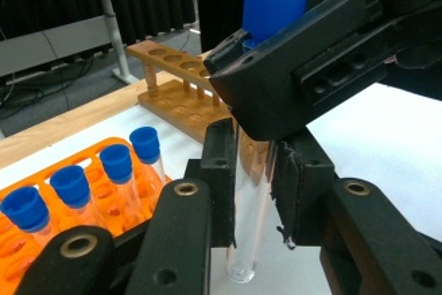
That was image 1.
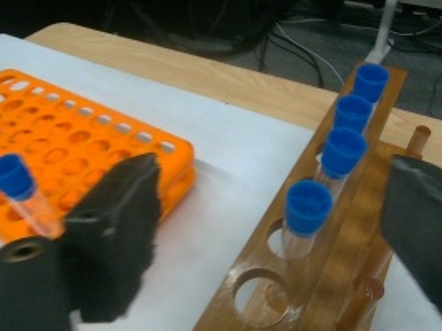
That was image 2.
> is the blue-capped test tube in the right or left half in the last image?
left
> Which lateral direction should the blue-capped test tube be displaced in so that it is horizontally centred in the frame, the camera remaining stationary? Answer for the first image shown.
right
